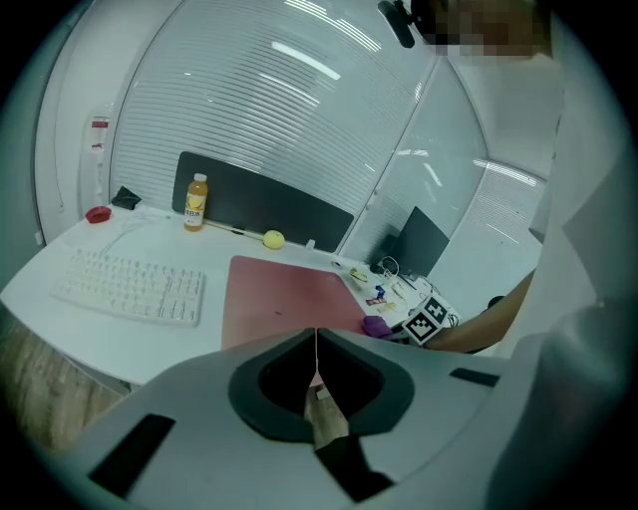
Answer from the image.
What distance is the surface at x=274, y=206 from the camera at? About 59.1 cm.
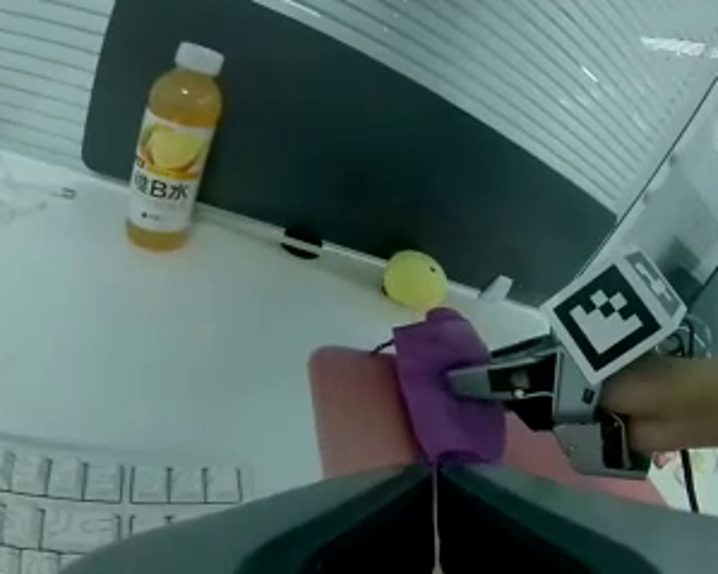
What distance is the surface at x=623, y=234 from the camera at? About 61.4 cm.
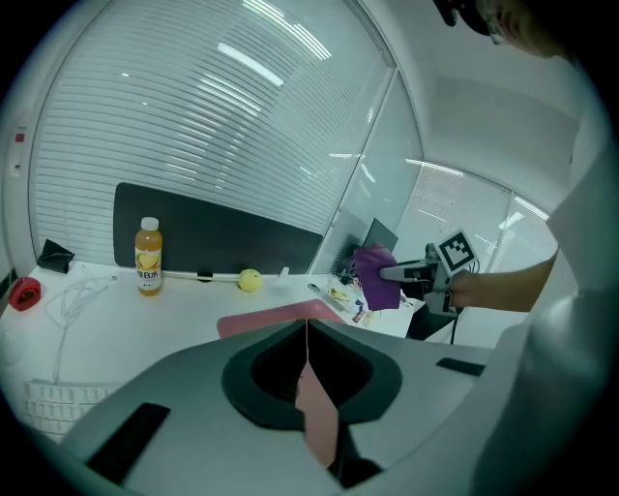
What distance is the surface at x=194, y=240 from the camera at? About 37.5 cm.
